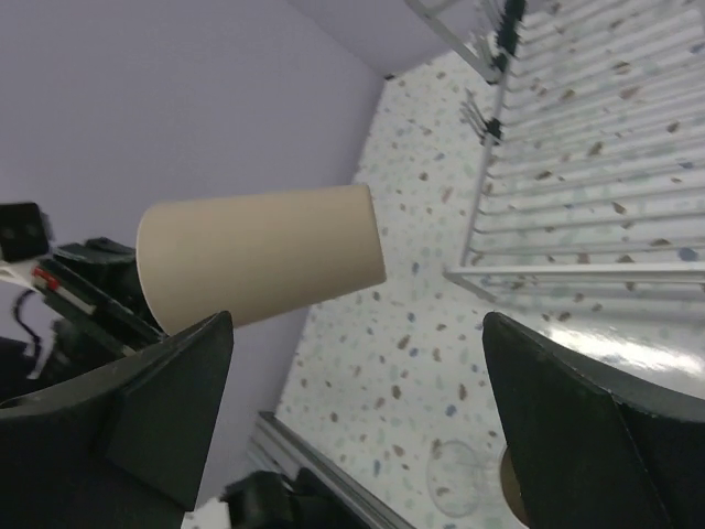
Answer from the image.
**Which of these two is further from the camera: the taller beige cup, the dish rack?**
The dish rack lies farther out.

**What's the actual width across the taller beige cup?**
About 6.9 centimeters across.

**Longest visible extent of the taller beige cup?**
About 12.7 centimeters.

**What's the 3D distance the dish rack at (588, 197) to the taller beige cup at (256, 256)?**
Around 37.9 centimeters, point to point.

